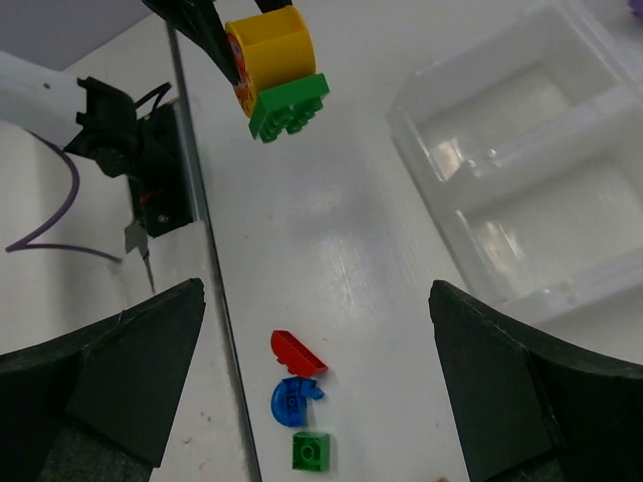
Question: Would a small pan to the left move the white tray near x=553, y=121 closer to the edge of the picture?
Answer: Yes.

Question: Turning the photo upside down by flipping it top to bottom, on which side would the white tray near x=553, y=121 appear, left or right?
Answer: Right.

